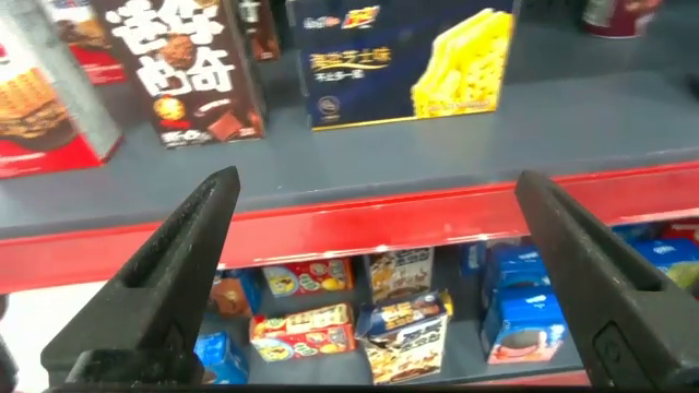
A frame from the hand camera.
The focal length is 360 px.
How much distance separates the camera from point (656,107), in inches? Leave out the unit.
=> 11.7
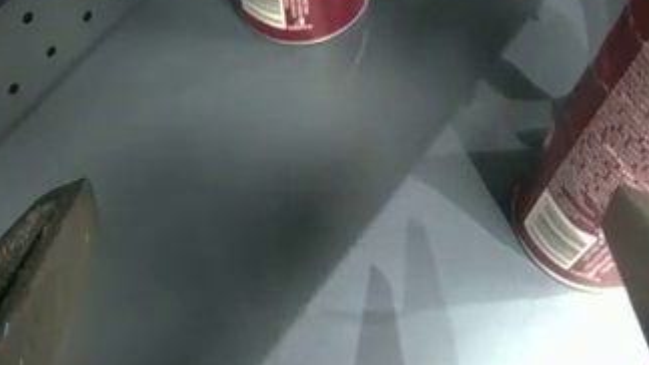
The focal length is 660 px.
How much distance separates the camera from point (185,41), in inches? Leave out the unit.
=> 12.6
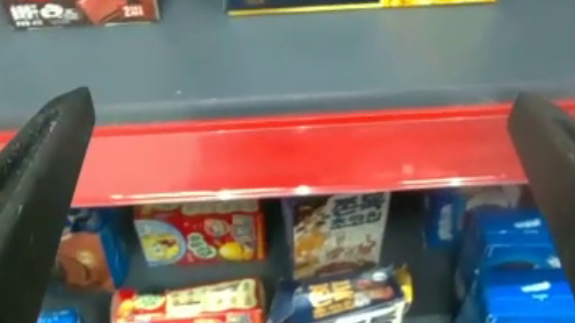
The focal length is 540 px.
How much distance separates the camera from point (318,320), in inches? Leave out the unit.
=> 16.7
